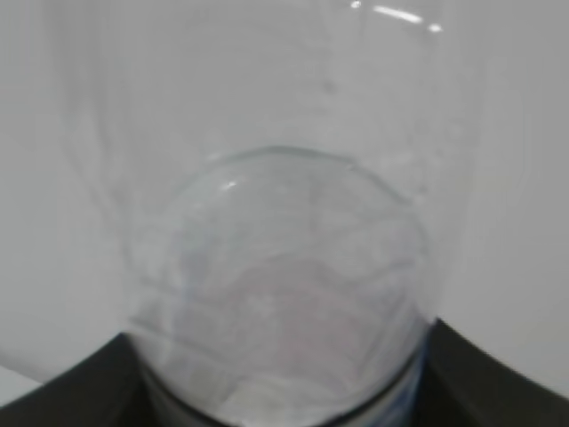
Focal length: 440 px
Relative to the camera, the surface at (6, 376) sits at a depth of 50.0 cm.
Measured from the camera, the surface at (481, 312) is 41.4 cm away.
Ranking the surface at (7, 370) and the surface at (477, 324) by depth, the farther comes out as the surface at (7, 370).
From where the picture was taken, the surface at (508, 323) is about 41.1 cm away.
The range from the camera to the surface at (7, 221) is 45.3 cm.
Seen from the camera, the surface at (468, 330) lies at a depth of 42.1 cm.
